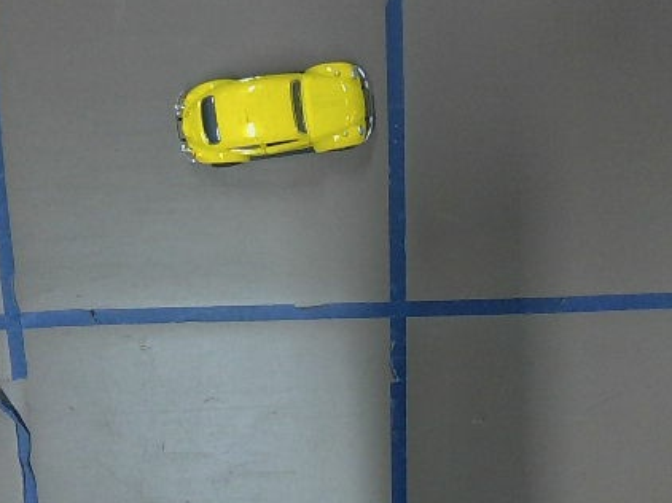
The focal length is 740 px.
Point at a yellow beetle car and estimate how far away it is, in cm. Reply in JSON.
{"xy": [312, 110], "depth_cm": 41.2}
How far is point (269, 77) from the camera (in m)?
0.41
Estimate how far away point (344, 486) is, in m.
0.48
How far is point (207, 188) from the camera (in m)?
0.45
